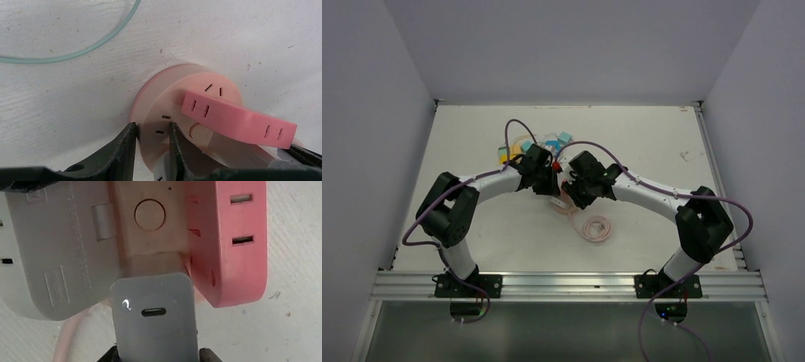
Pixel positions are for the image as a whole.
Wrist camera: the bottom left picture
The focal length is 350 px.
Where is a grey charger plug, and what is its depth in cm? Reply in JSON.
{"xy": [157, 334], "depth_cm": 12.2}
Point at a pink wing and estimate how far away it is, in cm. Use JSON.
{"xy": [225, 210], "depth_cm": 11.0}
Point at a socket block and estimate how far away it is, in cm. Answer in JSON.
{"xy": [141, 210], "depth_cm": 18.5}
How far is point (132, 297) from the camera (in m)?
0.118
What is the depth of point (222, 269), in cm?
11.7
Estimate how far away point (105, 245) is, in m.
0.163
